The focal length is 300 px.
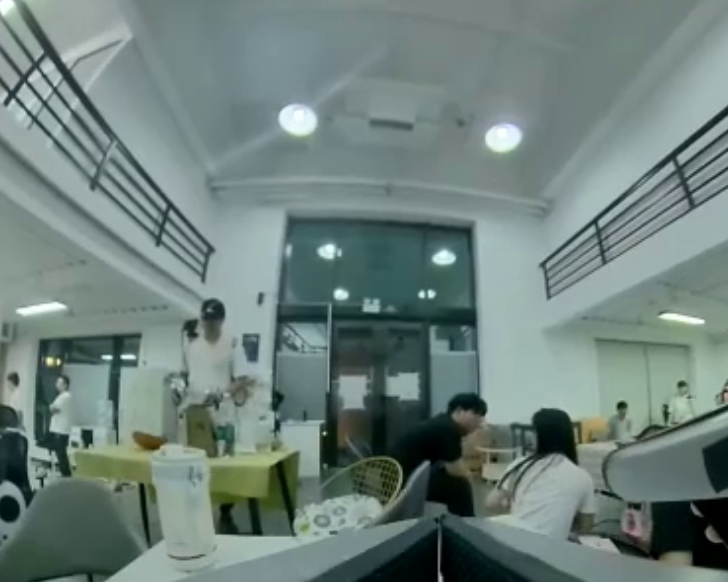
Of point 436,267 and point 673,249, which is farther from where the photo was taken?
point 436,267

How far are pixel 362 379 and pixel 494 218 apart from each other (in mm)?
4057

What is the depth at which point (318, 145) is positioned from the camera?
16.821 feet

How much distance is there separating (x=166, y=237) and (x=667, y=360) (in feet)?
32.648

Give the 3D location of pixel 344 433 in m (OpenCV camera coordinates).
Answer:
(-0.385, 2.234, 4.453)

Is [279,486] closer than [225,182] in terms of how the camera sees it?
Yes

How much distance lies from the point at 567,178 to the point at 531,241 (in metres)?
1.420

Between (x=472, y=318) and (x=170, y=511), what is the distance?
539.9 centimetres

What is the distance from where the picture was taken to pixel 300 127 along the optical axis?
4484 millimetres

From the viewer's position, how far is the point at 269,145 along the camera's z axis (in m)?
5.131

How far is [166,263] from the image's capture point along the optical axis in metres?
3.933

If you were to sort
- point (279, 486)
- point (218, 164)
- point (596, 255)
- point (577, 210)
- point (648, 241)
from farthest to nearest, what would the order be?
1. point (218, 164)
2. point (577, 210)
3. point (596, 255)
4. point (648, 241)
5. point (279, 486)

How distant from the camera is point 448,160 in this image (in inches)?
204.38

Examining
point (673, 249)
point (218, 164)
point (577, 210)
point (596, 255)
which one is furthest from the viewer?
point (218, 164)

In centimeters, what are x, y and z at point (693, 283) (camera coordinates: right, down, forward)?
(429.8, -44.1, 260.7)

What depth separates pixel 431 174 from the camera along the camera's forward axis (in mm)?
5452

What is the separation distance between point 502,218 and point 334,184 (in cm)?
326.2

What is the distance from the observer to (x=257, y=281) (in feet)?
17.083

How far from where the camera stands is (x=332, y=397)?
15.453 ft

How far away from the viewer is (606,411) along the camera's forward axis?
13.875 ft

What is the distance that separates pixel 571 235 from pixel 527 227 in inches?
45.20

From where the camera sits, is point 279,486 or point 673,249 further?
point 673,249

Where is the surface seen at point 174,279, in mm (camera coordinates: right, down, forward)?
(-2600, -261, 4036)
